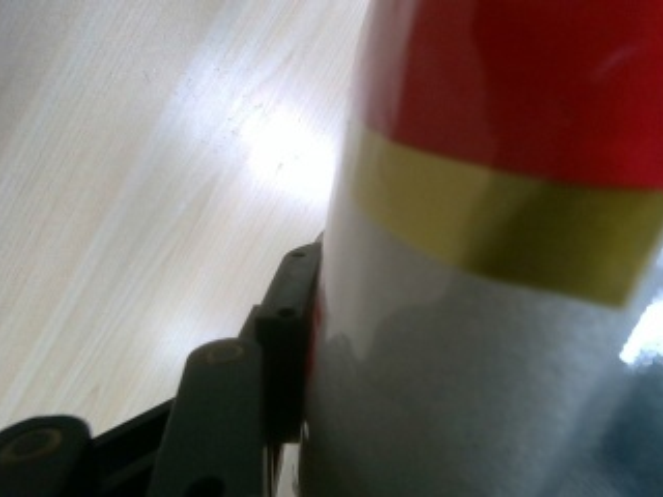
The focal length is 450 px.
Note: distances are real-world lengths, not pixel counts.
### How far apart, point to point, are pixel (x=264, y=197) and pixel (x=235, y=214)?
around 1.1 in

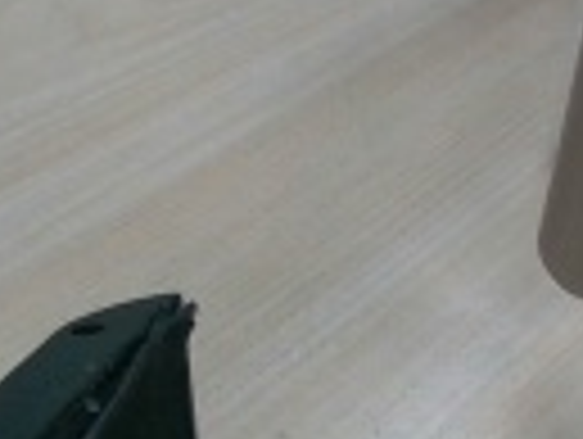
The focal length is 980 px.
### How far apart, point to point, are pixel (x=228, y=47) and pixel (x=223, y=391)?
around 3.9 in

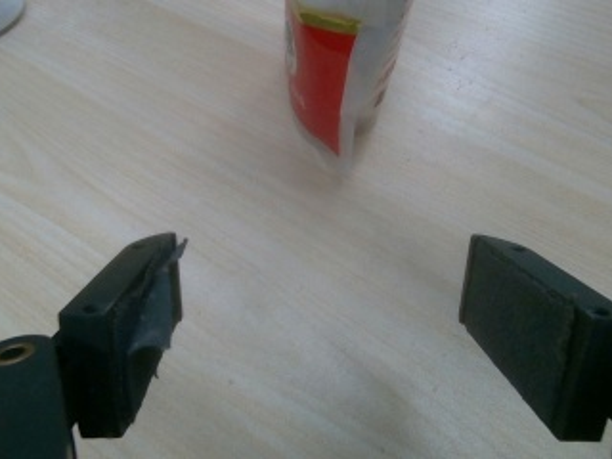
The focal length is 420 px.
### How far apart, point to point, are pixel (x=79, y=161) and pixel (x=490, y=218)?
around 6.9 in

